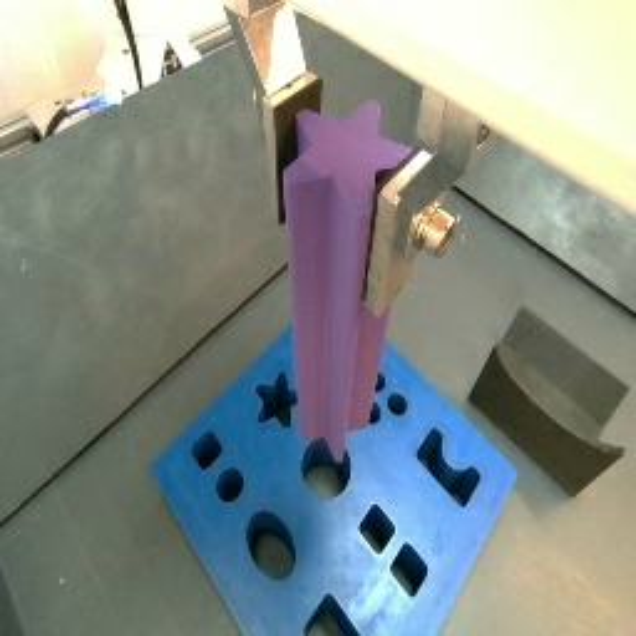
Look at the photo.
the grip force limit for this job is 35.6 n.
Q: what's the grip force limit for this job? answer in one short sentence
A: the grip force limit is 35.6 n.
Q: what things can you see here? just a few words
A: star-shaped peg, board with holes, dark curved block, gripper jaws, grey panels
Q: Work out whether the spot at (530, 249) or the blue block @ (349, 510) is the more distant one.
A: The spot at (530, 249).
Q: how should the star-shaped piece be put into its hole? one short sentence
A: keep it upright and turn it so its points line up with the star-shaped hole before lowering it gently.
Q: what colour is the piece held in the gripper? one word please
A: purple
